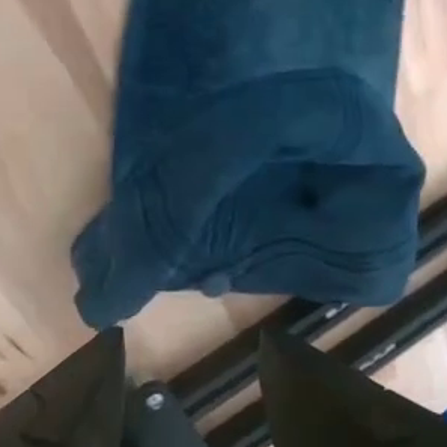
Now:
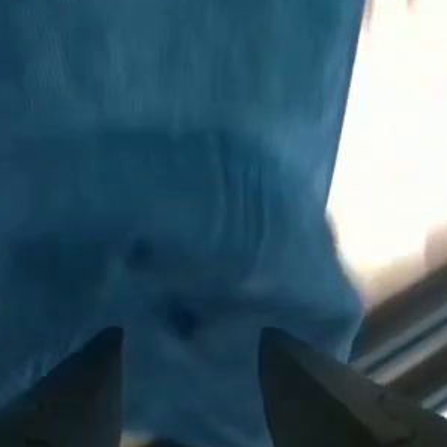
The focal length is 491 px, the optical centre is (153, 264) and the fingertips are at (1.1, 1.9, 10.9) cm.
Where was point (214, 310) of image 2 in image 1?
[331, 183]
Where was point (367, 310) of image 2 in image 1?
[428, 203]
